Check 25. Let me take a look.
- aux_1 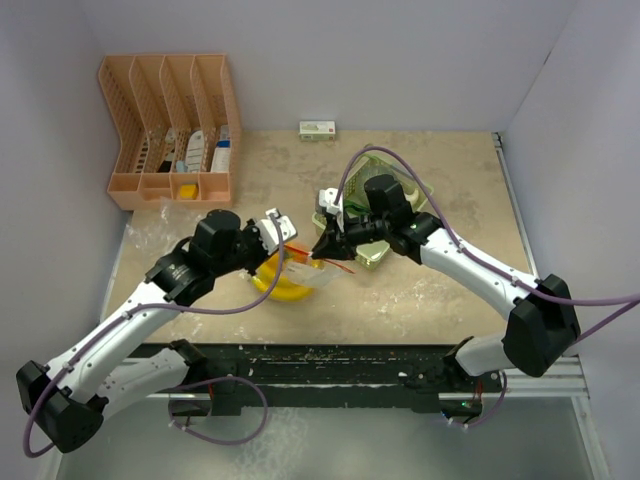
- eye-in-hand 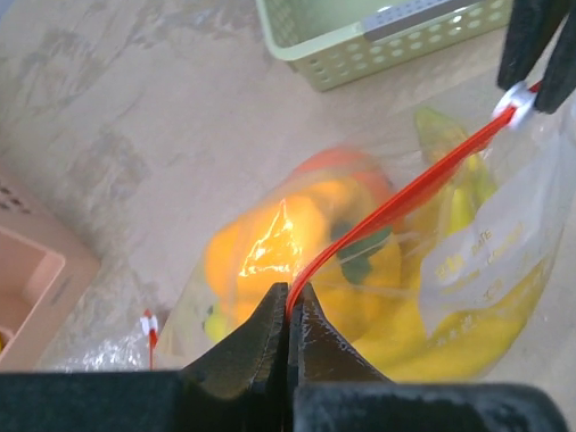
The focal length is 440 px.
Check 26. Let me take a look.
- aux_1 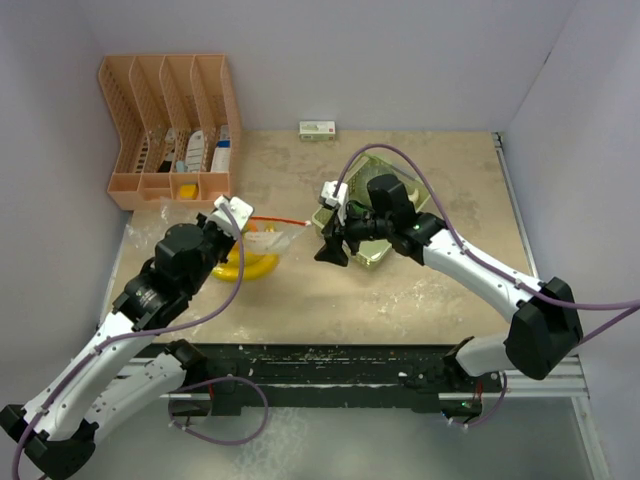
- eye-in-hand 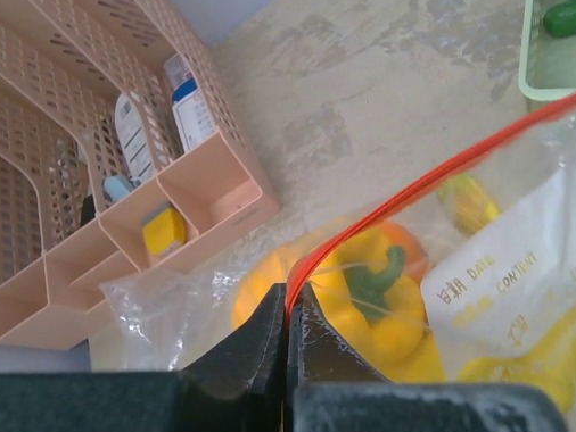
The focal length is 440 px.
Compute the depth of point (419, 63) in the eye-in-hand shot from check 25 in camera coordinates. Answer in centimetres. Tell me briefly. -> I'd say 35.0 cm.
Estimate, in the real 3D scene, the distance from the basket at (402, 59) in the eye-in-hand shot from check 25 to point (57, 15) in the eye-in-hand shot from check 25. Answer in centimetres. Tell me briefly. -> 39.2 cm or so.
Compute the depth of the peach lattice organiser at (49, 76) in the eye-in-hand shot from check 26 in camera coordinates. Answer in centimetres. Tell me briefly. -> The depth is 56.2 cm.
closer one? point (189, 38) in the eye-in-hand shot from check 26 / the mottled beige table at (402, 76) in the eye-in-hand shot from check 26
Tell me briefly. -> Should be the mottled beige table at (402, 76) in the eye-in-hand shot from check 26.
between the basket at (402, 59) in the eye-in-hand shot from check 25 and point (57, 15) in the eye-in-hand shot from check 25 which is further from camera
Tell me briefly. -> Probably point (57, 15) in the eye-in-hand shot from check 25.
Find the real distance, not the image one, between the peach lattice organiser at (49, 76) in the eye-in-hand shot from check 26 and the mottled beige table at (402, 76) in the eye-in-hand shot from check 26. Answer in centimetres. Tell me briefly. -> I get 42.9 cm.
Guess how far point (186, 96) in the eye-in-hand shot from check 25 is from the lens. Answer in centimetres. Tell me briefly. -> About 42.4 cm from the camera.
